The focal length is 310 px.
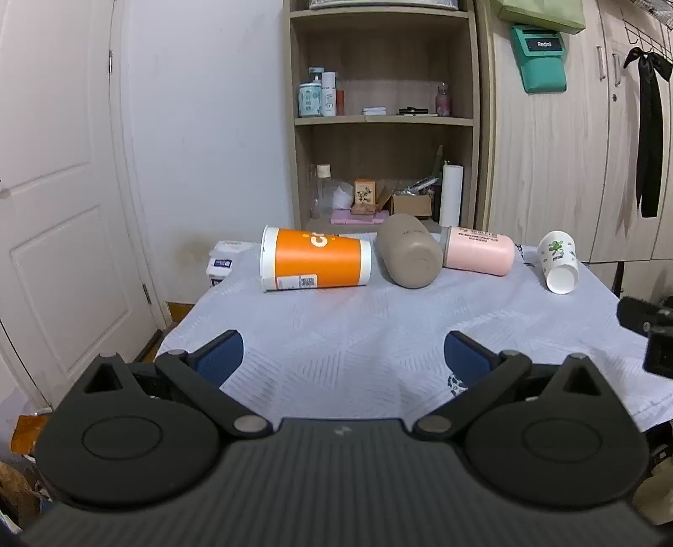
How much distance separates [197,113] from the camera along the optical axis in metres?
1.100

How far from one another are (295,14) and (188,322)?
771 millimetres

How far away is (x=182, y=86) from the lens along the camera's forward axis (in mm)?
1049

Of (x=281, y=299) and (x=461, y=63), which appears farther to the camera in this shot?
(x=461, y=63)

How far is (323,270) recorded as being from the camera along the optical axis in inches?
15.51

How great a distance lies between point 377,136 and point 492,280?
2.473ft

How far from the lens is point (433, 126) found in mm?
970

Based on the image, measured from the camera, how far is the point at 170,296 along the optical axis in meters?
1.483

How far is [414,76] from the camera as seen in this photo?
0.913 meters

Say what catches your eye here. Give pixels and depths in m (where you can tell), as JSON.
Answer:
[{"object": "taupe cylindrical tumbler", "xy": [410, 255], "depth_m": 0.389}, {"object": "grey lid", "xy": [444, 239]}, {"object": "black ribbon", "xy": [650, 134]}, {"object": "pale blue-grey patterned cloth", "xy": [357, 337], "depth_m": 0.322}, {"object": "light wood wardrobe", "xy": [547, 168], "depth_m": 0.665}]

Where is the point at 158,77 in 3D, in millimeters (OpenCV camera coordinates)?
(-791, -793, 1025)

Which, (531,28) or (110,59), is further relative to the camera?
(110,59)

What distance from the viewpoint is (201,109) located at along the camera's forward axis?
1.092 m

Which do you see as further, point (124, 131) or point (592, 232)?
point (124, 131)

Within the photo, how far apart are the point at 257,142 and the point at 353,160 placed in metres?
0.396

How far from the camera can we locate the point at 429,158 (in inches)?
40.29

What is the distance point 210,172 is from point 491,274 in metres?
1.161

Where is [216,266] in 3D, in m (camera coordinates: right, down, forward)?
(-0.421, 0.026, 1.013)
